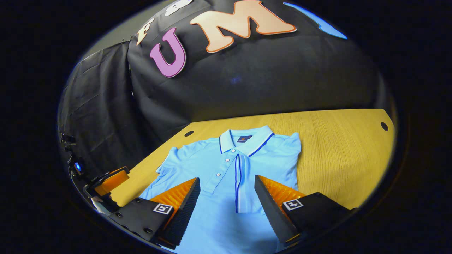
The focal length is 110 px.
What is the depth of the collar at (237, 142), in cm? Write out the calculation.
Actual size ≈ 14.0 cm
Edges: (219, 145), (268, 139)
Apparent size = √((268 - 219)² + (145 - 139)²) = 49 px
Distance from the camera = focal length · actual size / apparent size = 110 · 14.0 / 49 = 31.4 cm
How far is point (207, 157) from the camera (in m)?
0.300
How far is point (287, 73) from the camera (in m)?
0.287
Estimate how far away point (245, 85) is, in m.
0.380
